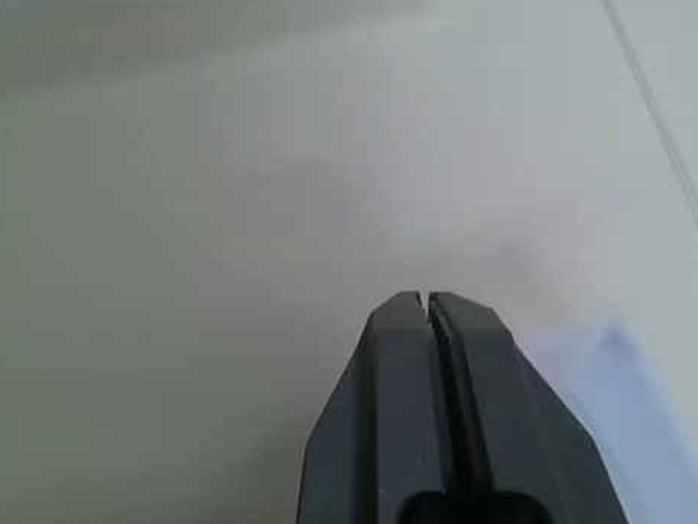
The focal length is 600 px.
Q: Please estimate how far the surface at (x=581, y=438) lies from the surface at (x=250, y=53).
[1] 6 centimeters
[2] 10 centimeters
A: 2
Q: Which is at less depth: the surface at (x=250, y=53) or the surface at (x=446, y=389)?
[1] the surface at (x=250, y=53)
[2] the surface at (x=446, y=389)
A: 2
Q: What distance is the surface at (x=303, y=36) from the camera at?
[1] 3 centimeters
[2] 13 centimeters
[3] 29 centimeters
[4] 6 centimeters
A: 2
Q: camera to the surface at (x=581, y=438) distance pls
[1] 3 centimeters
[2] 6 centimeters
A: 2
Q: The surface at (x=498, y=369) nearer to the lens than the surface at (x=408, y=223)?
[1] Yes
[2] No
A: 1
